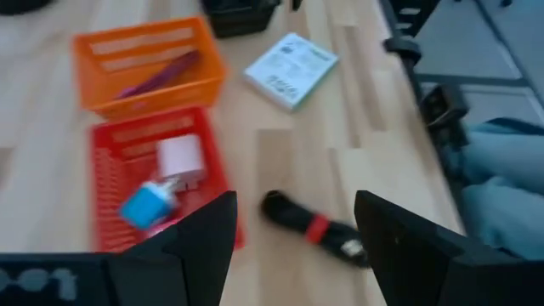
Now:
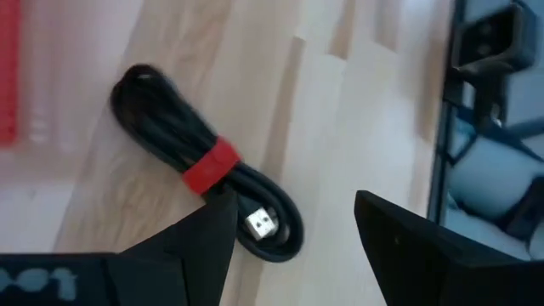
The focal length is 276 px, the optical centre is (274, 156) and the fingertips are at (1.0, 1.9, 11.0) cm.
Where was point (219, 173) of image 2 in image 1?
[322, 227]
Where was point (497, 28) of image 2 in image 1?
[439, 97]
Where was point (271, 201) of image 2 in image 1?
[352, 235]
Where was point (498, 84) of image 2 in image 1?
[456, 125]
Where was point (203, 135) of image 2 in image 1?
[306, 213]
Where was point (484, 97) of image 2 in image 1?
[453, 134]
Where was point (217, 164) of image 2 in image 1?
[319, 223]
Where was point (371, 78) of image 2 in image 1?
[381, 151]
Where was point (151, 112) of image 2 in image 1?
[280, 210]
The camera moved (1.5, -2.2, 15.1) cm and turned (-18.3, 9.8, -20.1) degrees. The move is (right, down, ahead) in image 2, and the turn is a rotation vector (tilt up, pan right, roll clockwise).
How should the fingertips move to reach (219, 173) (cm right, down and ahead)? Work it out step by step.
In image 1: (322, 227)
Lens distortion: small
Corrected for the turn = (322, 227) rotated by (18.3, -9.8, 20.1) degrees = (263, 142)
Shift in x = 263 - 219 = 44 px
Pixels from centre = 263 - 274 = -11 px
Depth = (focal length * move right - pixels from centre * move ahead) / shift = (276 * 1.5 - (-11) * 15.1) / 44 = (414 - (-166.1)) / 44 = 580.1 / 44 = 13.2 cm
Right of the camera = (x - centre x) * depth / focal length = (219 - 274) * 13.2 / 276 = -2.6 cm
Down from the camera = (y - centre y) * depth / focal length = (173 - 156) * 13.2 / 276 = 0.8 cm
Offset = (right, down, depth) - fingertips = (-2.6, 0.8, 13.2) - (1.0, 1.9, 11.0) = (-3.6, -1.1, 2.2) cm
Would the fingertips close on that exact spot? no
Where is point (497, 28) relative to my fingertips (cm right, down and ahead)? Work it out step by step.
In image 1: (439, 97)
Lens distortion: small
Corrected for the turn = (439, 97) rotated by (18.3, -9.8, 20.1) degrees = (417, 63)
Shift in x = 417 - 497 = -80 px
Pixels from centre = 417 - 274 = 143 px
Depth = (focal length * move right - pixels from centre * move ahead) / shift = (276 * 1.5 - 143 * 15.1) / (-80) = (414 - 2159.3) / (-80) = -1745.3 / (-80) = 21.8 cm
Right of the camera ~ 17.9 cm
Down from the camera ~ -10.3 cm
Offset = (right, down, depth) - fingertips = (17.9, -10.3, 21.8) - (1.0, 1.9, 11.0) = (16.9, -12.2, 10.8) cm
Would the fingertips close on that exact spot? no
